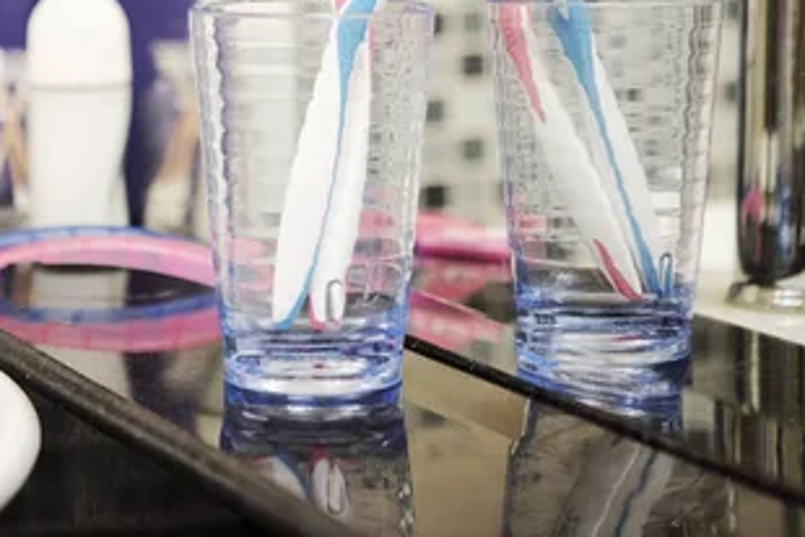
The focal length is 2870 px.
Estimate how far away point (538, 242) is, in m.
0.923
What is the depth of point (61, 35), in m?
1.186
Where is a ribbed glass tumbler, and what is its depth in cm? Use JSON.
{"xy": [341, 208], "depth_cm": 88.2}
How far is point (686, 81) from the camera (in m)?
0.916
